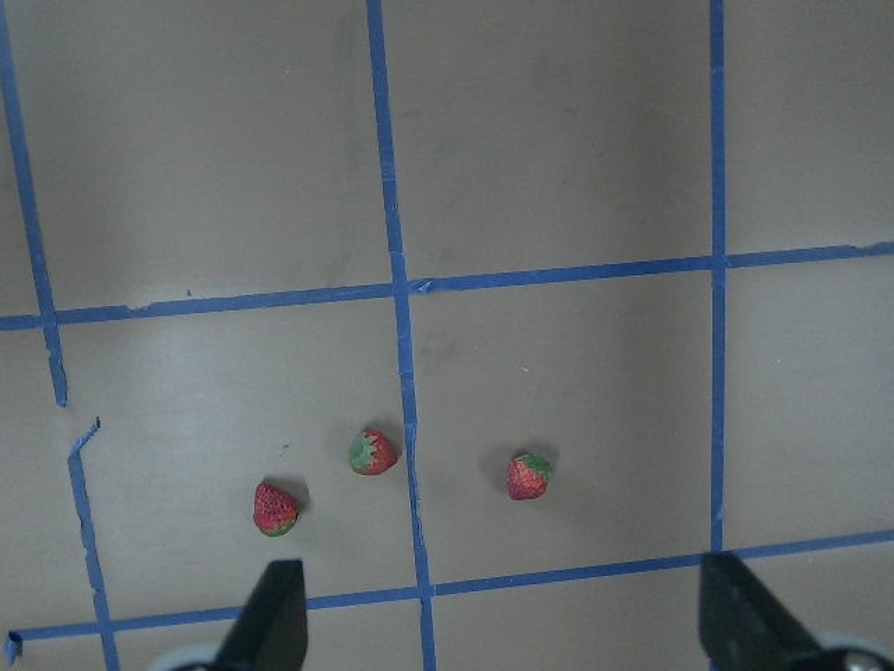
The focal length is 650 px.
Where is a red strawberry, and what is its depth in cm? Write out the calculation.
Pixel: (277, 510)
Opposite edges: (274, 536), (277, 489)
Apparent size = √((277 - 274)² + (536 - 489)²) = 47 px
Actual size ≈ 3.3 cm
Depth = focal length · actual size / apparent size = 650 · 3.3 / 47 = 45.6 cm
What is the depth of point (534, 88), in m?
0.443
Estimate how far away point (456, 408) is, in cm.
48.1
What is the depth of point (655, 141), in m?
0.456
